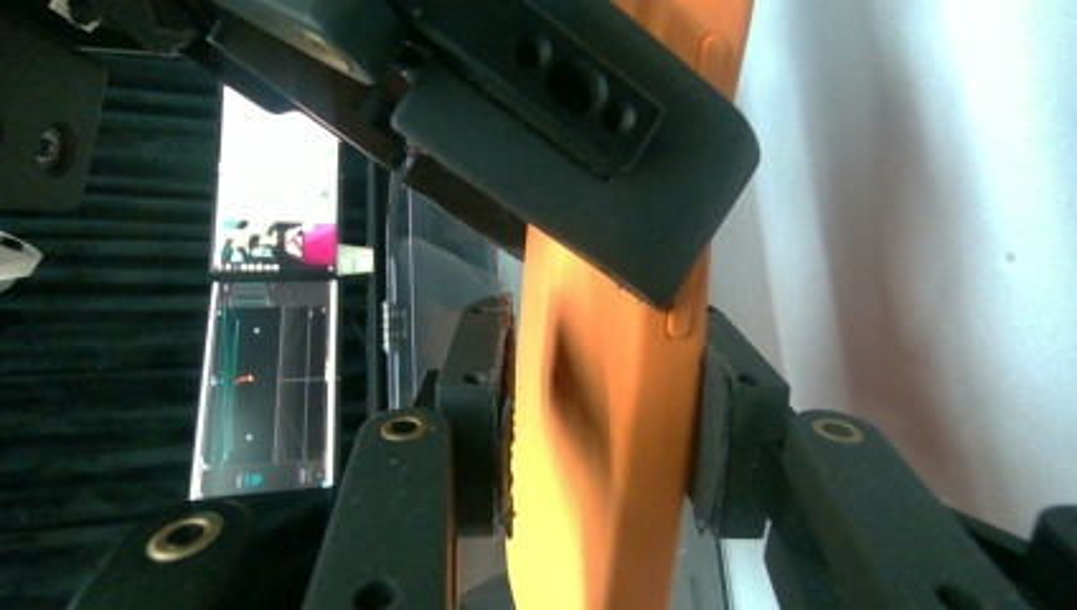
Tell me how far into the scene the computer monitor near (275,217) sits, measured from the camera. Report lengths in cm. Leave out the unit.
170.7
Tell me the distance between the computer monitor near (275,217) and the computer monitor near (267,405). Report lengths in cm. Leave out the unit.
57.7
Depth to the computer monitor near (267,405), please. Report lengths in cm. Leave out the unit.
165.6
